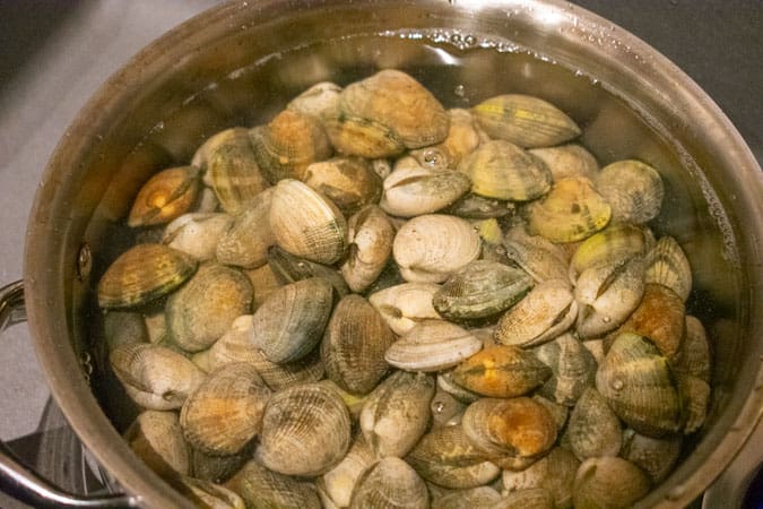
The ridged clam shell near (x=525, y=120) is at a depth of 44.3 cm.
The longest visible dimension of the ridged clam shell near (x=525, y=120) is 4.6 cm.
